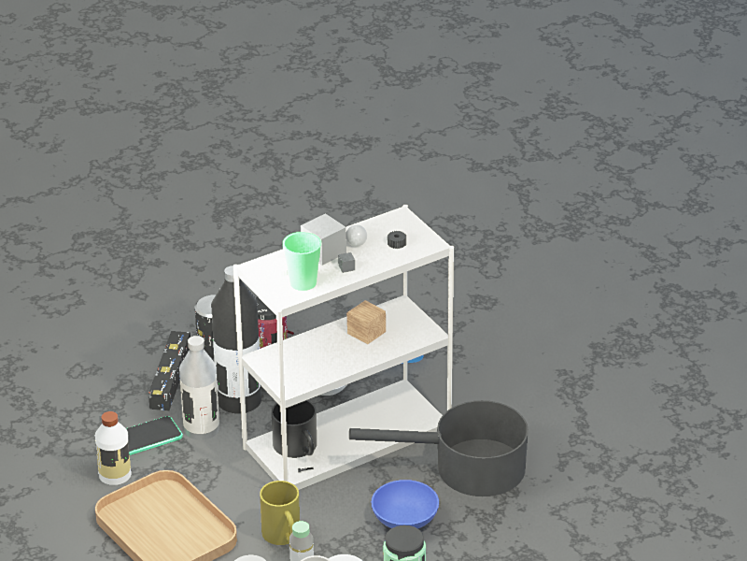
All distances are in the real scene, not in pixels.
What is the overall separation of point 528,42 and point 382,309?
143.7cm

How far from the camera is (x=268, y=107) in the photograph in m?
5.60

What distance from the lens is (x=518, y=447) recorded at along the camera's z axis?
4.45 metres

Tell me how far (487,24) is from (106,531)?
6.557 ft

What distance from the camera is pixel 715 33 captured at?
585.5 centimetres

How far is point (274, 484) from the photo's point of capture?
4.38 meters

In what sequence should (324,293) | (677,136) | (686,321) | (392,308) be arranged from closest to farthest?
(324,293)
(392,308)
(686,321)
(677,136)

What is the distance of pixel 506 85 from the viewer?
5667 millimetres

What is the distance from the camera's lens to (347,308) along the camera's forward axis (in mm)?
4963

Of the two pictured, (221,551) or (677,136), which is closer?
(221,551)

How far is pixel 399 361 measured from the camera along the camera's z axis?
4.47 m

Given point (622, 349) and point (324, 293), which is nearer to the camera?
point (324, 293)

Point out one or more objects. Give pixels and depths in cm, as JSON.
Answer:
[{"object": "mug", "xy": [278, 510], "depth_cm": 433.1}, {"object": "tray", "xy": [165, 520], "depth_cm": 443.3}]

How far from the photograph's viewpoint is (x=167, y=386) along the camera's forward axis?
15.398 ft

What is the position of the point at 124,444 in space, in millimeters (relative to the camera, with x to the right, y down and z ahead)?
(-463, 305, 4480)

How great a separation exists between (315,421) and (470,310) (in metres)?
0.56

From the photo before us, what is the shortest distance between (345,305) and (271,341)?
0.843 ft

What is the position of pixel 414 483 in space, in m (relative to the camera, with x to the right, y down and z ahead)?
(0.075, 0.376, 4.461)
